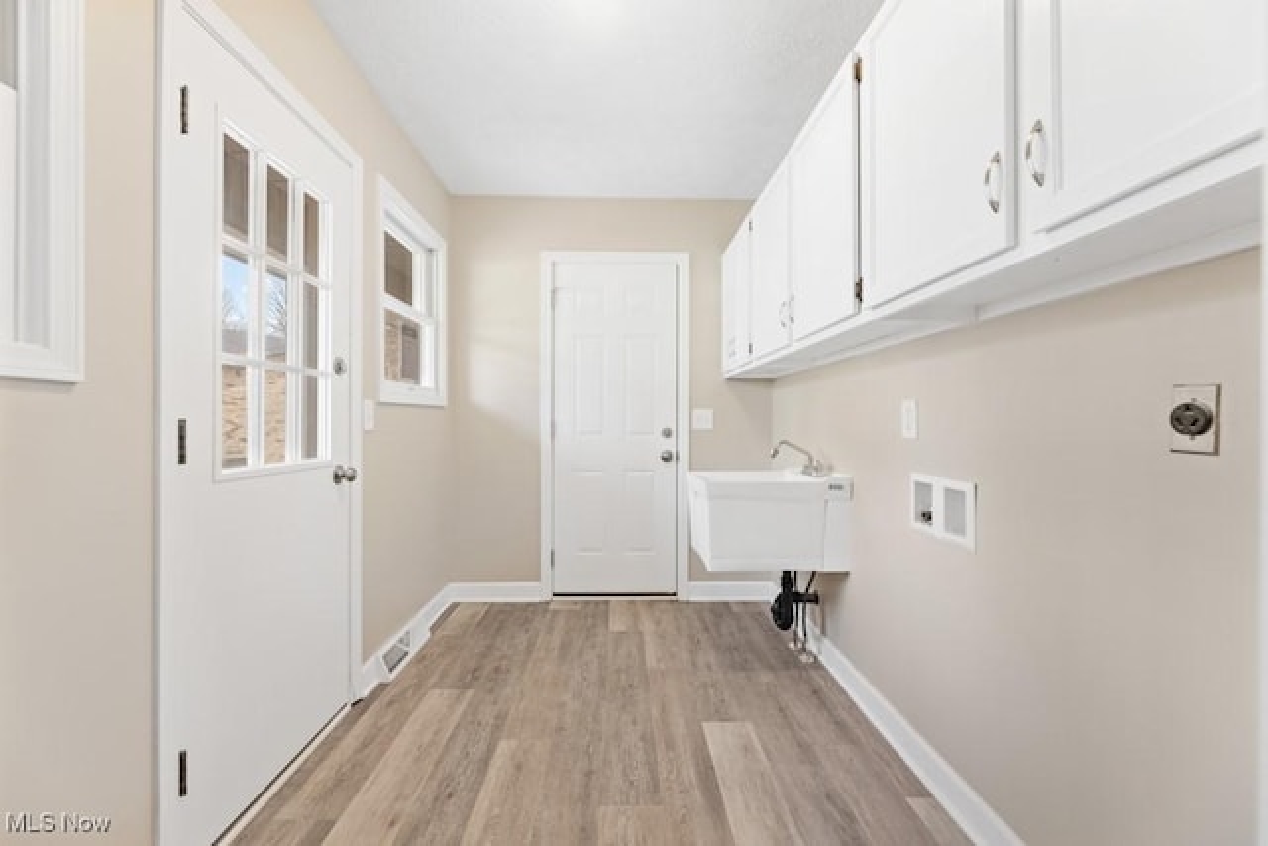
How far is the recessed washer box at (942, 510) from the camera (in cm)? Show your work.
Endpoints: (911, 474), (972, 548)
Actual size ≈ 26.7 cm
Size in pixels = √((972 − 911)² + (548 − 474)²) = 96 px
Focal length ≈ 620 px
Depth = focal length × actual size / size in pixels = 620 × 26.7 / 96 = 172.4 cm
